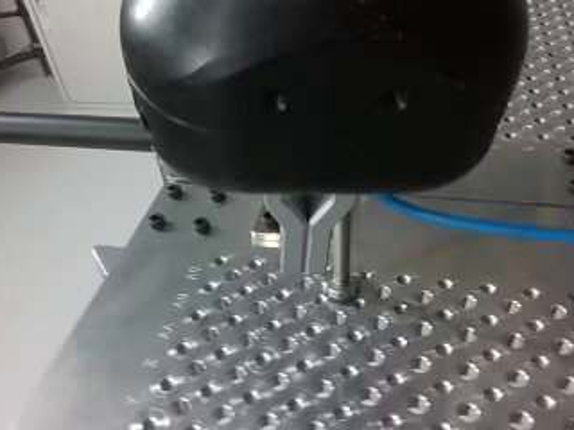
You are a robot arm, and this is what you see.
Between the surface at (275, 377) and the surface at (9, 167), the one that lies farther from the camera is the surface at (9, 167).
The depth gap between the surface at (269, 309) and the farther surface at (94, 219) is 117.3 cm.
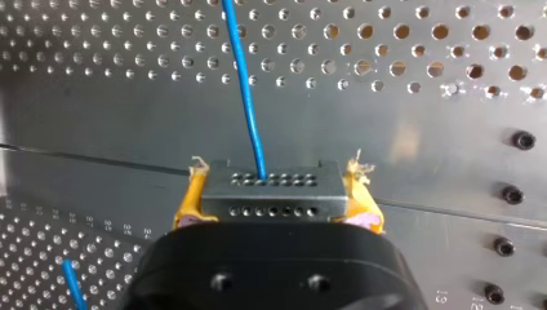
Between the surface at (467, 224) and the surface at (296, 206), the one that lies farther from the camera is the surface at (467, 224).
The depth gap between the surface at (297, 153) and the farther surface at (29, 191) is 9.9 cm.
